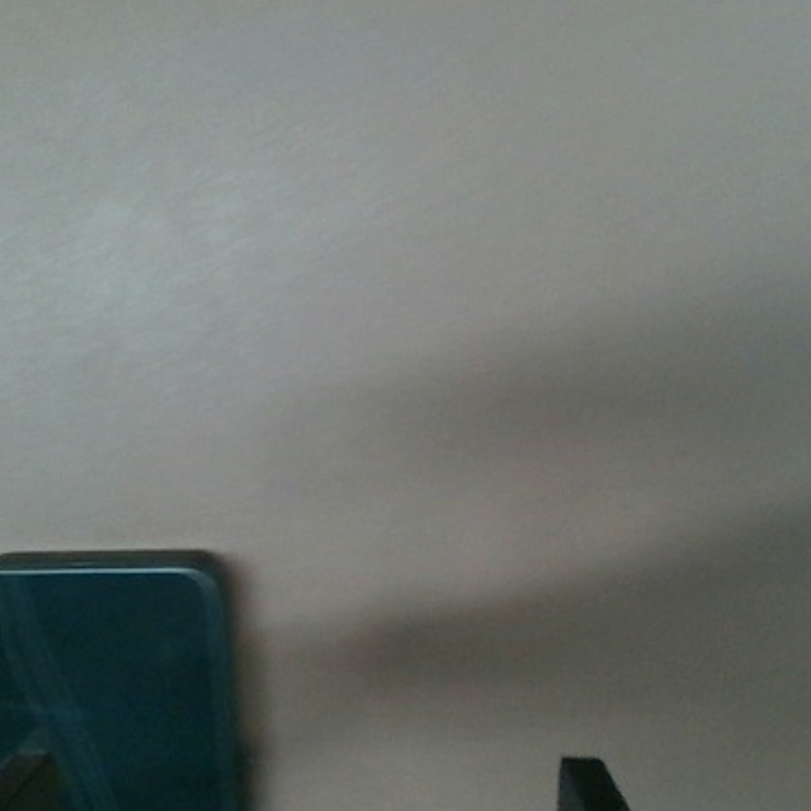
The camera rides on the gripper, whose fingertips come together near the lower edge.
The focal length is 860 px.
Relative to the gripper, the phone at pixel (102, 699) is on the left.
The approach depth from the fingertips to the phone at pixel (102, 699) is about 0.07 meters.
